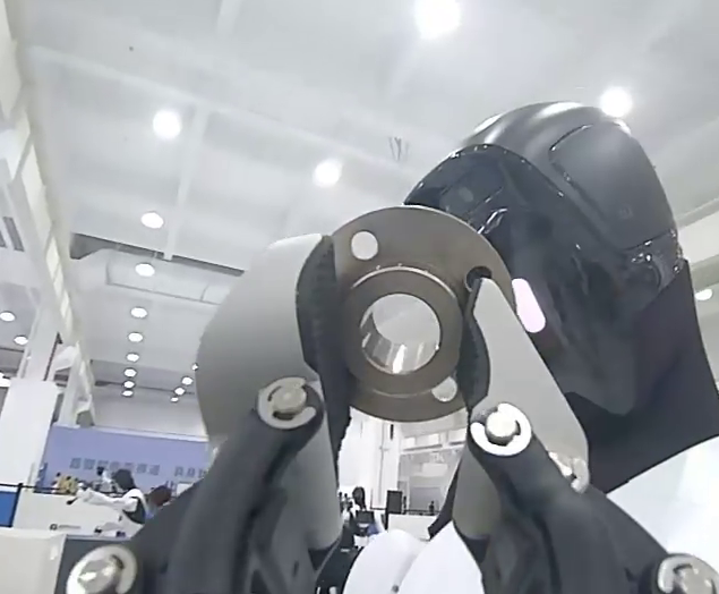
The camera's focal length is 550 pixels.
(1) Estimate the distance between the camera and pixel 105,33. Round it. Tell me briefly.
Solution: Looks like 5.9 m.
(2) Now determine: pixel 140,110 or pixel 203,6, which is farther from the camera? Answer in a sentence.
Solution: Pixel 140,110 sits farther back.
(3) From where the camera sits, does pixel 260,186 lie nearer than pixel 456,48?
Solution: no
